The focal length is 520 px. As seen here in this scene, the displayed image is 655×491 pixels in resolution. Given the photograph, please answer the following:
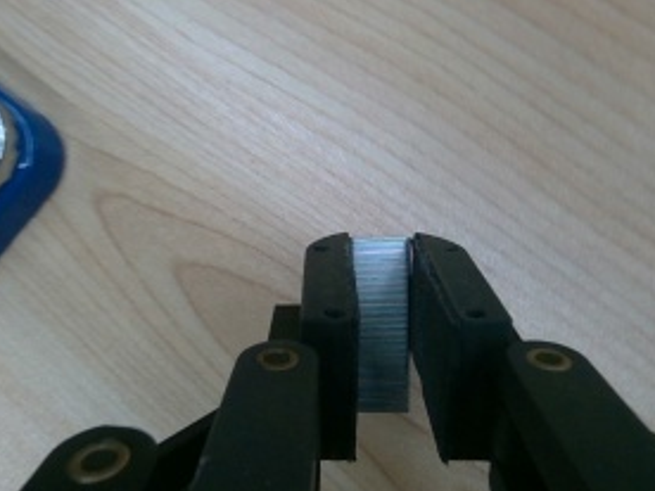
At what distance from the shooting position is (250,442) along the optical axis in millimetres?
55

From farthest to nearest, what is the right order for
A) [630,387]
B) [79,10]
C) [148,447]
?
[79,10] > [630,387] > [148,447]

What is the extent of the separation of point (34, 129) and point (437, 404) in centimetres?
11.6

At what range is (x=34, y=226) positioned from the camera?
135 millimetres

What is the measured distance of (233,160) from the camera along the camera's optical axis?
0.13m

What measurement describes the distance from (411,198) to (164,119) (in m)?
0.07

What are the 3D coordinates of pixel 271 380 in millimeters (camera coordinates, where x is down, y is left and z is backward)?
(17, 7, -66)

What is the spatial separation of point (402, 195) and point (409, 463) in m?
0.07

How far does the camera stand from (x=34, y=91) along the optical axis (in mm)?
139

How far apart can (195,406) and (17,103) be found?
0.09m

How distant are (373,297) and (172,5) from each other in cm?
10.0

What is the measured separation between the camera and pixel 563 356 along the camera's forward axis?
7.0cm

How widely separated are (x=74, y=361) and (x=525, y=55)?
13.9cm

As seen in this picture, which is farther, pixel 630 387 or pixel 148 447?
pixel 630 387

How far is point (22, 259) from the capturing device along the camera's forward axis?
5.27 inches

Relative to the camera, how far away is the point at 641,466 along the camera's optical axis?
0.166 feet

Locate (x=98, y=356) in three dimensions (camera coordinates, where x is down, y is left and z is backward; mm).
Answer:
(28, 57, -130)

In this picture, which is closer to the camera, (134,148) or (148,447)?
(148,447)

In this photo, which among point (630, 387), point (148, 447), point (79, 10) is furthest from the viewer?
point (79, 10)

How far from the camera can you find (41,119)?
0.13 meters

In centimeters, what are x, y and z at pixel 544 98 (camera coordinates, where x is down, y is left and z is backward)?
(-3.8, -5.6, -13.1)

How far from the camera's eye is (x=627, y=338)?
0.402 ft

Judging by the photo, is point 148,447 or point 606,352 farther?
point 606,352
